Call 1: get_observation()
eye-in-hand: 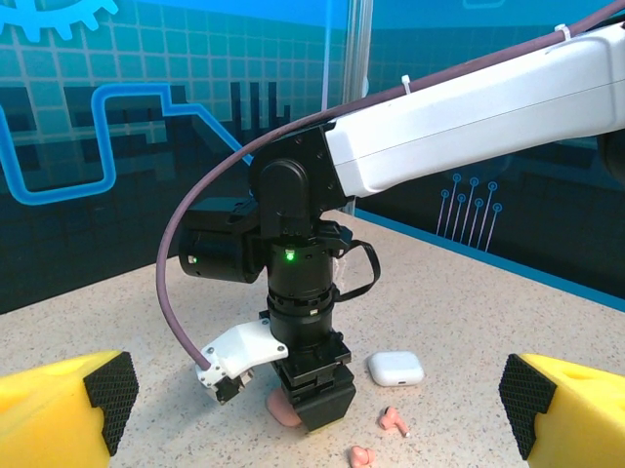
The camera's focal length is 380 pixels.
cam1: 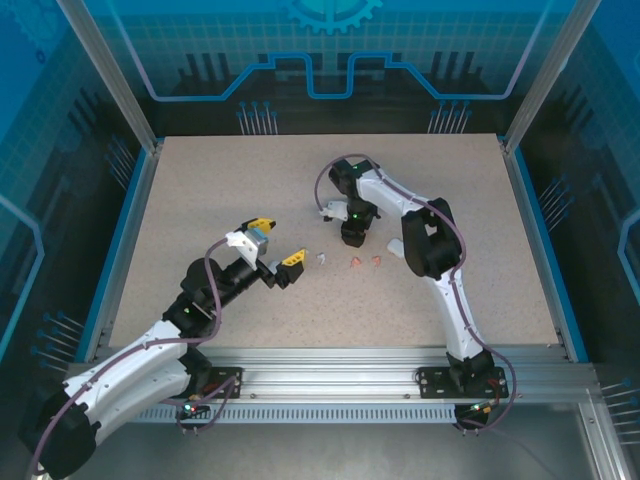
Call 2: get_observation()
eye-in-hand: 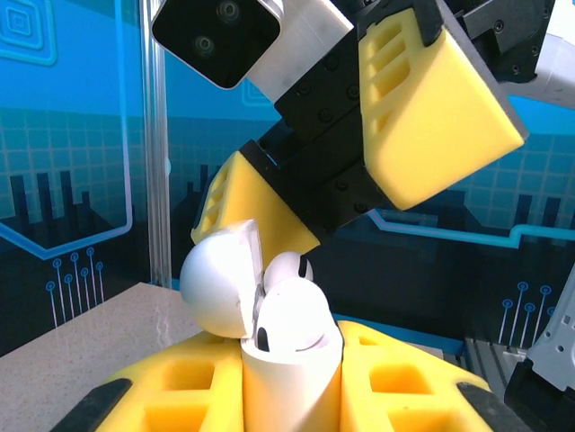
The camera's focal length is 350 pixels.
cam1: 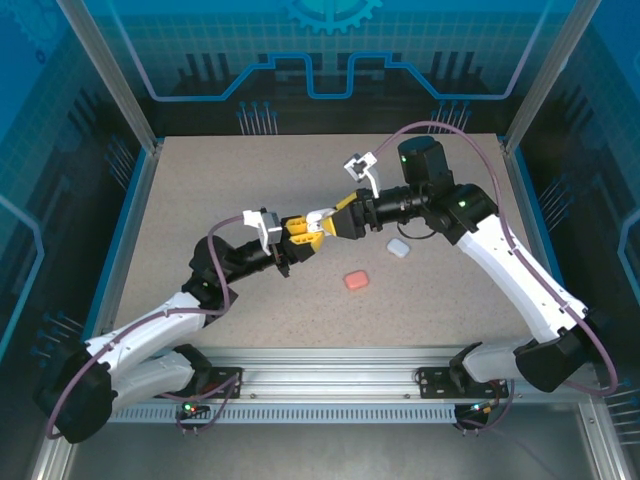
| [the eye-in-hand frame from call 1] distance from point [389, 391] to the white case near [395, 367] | 0.027 metres |
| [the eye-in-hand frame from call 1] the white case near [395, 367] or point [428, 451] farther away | The white case near [395, 367] |
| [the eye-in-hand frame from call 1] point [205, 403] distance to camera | 0.396 metres |
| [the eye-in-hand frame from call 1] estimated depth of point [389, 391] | 0.421 metres |
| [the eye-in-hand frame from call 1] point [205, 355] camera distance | 0.318 metres |
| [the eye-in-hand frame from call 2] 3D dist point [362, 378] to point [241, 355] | 0.027 metres |
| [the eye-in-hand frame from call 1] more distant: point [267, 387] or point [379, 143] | Point [267, 387] |
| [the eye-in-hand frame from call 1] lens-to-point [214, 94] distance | 0.650 metres |
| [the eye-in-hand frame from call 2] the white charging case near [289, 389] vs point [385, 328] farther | Point [385, 328] |
